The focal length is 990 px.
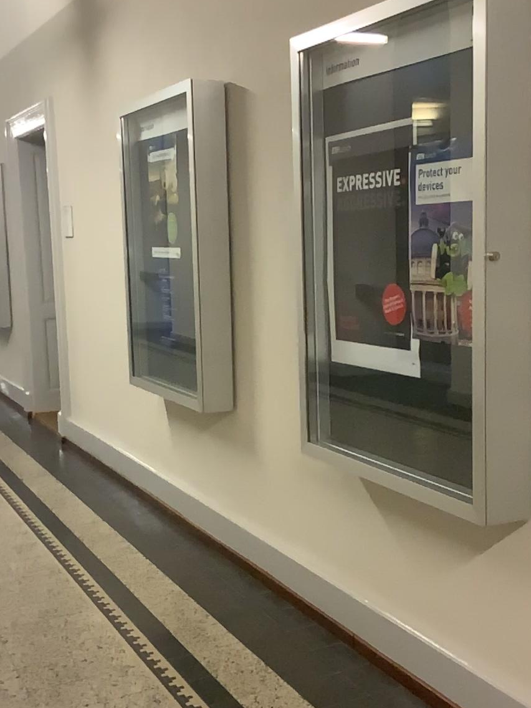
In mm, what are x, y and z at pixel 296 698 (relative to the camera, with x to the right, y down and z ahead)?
(104, 1140, 3288)

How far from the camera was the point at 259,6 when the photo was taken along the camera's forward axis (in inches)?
159

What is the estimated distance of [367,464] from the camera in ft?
11.3

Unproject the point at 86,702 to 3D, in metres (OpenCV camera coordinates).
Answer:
(-0.59, 1.16, 3.29)

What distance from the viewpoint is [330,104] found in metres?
3.43

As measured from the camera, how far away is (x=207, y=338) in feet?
15.4

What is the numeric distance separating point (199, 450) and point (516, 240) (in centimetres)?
263

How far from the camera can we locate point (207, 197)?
4.55m

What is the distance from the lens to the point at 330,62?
11.1 ft

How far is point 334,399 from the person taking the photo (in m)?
3.62

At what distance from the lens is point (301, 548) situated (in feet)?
13.2

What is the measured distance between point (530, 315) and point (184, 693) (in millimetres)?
1737

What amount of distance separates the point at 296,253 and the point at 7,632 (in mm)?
1853

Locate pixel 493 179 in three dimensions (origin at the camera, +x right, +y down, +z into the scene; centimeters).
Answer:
(60, -46, 263)

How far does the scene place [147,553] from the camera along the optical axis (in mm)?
4895

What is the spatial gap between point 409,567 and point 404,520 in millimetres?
156
